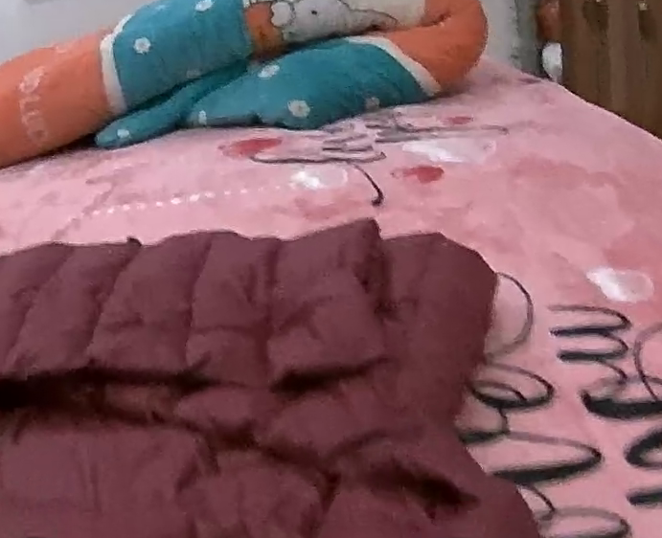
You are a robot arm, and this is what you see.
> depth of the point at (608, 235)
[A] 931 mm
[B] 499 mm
[B] 499 mm
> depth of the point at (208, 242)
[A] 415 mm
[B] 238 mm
[A] 415 mm
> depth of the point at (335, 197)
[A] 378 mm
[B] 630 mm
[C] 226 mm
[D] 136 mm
[B] 630 mm
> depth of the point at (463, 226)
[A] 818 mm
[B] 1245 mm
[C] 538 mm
[C] 538 mm
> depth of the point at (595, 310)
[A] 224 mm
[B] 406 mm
[B] 406 mm
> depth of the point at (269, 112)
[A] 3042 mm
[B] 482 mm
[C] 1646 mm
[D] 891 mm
[D] 891 mm
